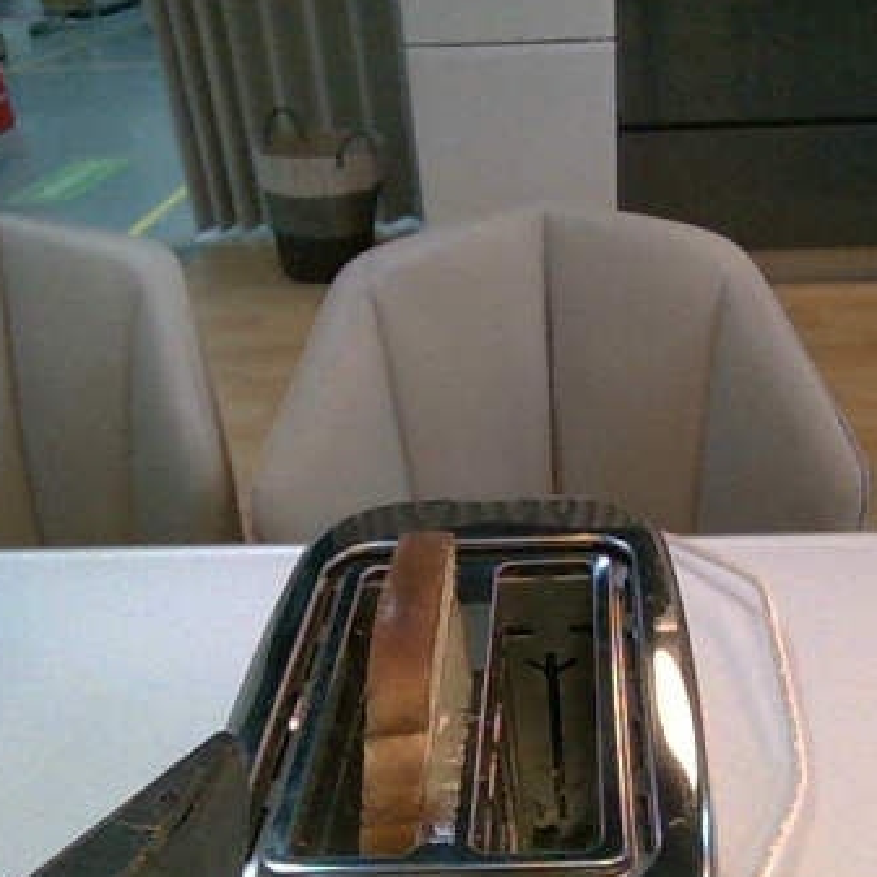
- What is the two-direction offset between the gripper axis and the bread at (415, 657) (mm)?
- 59mm left, then 113mm down
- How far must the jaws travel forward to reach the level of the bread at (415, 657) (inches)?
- 6.8in
